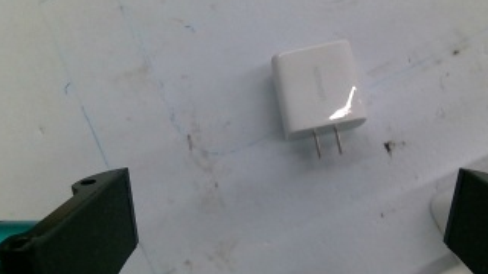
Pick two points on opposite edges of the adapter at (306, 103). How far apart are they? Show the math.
Actual size ~ 4.5 cm
Opposite edges: (279, 109), (356, 93)
Size in the image = sqrt((356 - 279)**2 + (109 - 93)**2) = 79 px
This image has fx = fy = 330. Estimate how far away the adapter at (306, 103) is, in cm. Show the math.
Distance from the camera = focal length * actual size / size in the image = 330 * 4.5 / 79 = 18.8 cm
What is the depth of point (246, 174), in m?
0.21
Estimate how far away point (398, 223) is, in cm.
20.2
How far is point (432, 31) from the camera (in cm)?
21.5
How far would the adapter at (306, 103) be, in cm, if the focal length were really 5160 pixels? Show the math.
Distance from the camera = focal length * actual size / size in the image = 5160 * 4.5 / 79 = 293.9 cm
